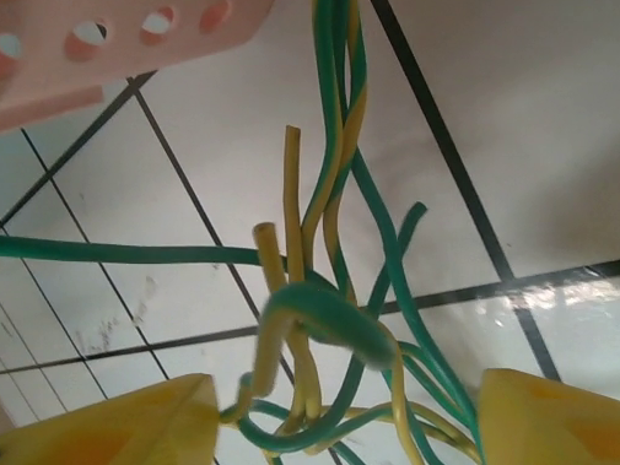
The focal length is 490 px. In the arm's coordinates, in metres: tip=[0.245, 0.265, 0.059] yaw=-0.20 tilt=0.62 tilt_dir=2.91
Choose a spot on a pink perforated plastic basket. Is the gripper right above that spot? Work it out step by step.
Pink perforated plastic basket: pixel (65, 6)
Spot straight below the gripper: (450, 282)
Error right in the image ~ -0.042 m
Error up in the image ~ 0.070 m
Image right, in the arm's axes = (cos(yaw), sin(yaw)) = (cos(-0.20), sin(-0.20)) = (0.980, -0.199)
Image up, in the arm's axes = (-sin(yaw), cos(yaw)) = (0.199, 0.980)
Move = error right * image right + error up * image up = -0.042 * (0.980, -0.199) + 0.070 * (0.199, 0.980) = (-0.027, 0.077) m
Goal = tip + move = (0.245, 0.265) + (-0.027, 0.077) = (0.218, 0.342) m
Distance to move = sqrt((-0.027)**2 + 0.077**2) = 0.082 m
Lined up (within 0.02 m)? 0.082 >= 0.02, so no
